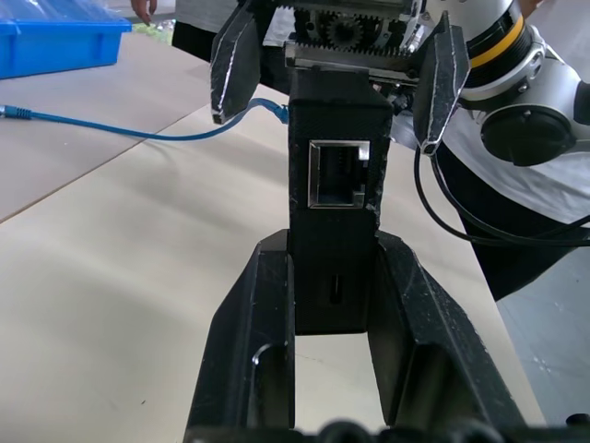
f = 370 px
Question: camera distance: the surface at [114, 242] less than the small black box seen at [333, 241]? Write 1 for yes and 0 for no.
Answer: 0

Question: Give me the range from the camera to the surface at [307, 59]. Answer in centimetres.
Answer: Close to 12.6 centimetres.

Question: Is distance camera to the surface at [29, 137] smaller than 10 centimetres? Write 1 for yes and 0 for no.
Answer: 0

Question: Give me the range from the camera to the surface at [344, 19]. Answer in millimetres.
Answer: It's roughly 122 millimetres from the lens.

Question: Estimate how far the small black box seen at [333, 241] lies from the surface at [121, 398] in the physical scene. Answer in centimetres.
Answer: My estimate is 14.6 centimetres.

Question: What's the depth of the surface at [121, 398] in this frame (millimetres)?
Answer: About 168 millimetres from the camera.

